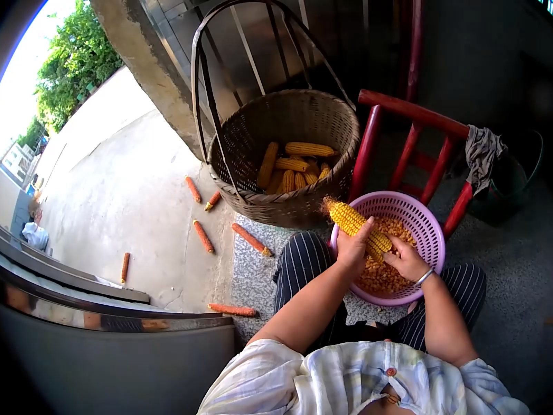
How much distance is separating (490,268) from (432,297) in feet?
2.567

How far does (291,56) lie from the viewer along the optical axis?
0.628 m

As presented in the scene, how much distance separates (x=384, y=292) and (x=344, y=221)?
9.35 inches

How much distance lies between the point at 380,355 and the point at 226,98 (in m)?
0.911

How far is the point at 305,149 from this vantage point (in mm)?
887

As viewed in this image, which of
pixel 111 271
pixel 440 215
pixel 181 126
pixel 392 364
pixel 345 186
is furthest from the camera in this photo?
pixel 111 271

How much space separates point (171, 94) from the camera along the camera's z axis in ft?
2.586

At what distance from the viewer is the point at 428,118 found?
0.344 metres

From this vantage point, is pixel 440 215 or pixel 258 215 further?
pixel 440 215

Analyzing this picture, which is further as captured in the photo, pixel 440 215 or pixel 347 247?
pixel 440 215

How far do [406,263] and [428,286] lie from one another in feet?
0.210

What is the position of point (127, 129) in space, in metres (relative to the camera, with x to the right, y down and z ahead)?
(-1.782, -0.875, 1.931)

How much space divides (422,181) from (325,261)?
332 millimetres

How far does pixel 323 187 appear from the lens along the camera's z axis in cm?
50.9

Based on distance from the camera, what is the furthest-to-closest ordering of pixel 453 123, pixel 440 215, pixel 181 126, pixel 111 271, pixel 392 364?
pixel 111 271 → pixel 181 126 → pixel 440 215 → pixel 453 123 → pixel 392 364

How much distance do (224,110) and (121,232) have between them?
113.2cm

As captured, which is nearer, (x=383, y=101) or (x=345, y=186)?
(x=383, y=101)

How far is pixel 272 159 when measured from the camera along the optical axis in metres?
0.917

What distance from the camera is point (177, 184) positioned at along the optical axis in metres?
1.218

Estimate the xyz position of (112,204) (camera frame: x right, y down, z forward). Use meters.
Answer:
(-1.373, -0.012, 1.378)

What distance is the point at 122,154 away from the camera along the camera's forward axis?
164.2 cm

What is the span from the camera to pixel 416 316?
346 millimetres

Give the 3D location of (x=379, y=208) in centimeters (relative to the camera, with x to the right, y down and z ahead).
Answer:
(28.2, 0.4, 53.6)
